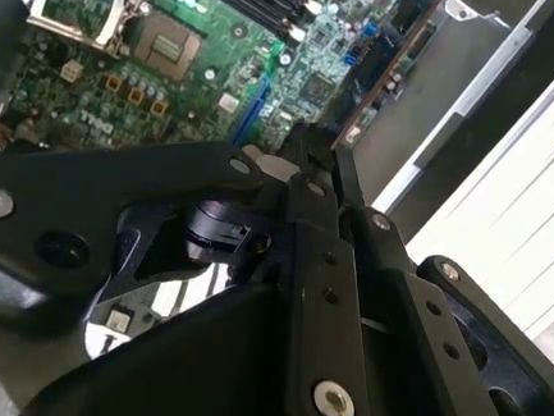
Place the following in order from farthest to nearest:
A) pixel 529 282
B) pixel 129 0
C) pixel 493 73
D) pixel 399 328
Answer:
pixel 529 282, pixel 129 0, pixel 493 73, pixel 399 328

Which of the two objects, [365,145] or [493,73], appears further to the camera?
[365,145]

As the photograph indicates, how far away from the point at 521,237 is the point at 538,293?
0.086 meters

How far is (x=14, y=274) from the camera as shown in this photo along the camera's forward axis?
66 millimetres

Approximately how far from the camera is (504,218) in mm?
447

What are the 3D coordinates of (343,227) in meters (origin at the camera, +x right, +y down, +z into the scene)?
(0.016, 0.005, 0.124)

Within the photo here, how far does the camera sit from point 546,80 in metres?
0.208

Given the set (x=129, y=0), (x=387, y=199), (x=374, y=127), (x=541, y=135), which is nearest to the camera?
(x=387, y=199)

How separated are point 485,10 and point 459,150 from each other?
6.2 cm

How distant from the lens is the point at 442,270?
4.37 inches

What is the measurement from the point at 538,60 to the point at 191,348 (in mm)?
199

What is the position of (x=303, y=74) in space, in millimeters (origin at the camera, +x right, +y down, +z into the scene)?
(20, -99, 371)

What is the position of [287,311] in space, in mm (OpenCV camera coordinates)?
(2, 16, 78)

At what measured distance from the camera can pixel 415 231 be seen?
0.829 feet

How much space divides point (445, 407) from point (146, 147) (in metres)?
0.070

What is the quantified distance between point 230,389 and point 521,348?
60 millimetres

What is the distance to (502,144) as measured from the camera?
0.737 feet

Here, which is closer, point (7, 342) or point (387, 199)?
point (7, 342)

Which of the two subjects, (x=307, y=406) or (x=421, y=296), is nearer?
(x=307, y=406)

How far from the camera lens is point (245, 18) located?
1.157 ft

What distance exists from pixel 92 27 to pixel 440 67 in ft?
0.800

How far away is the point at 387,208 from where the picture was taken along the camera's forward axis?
0.828 ft

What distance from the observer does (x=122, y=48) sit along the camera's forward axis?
0.366m
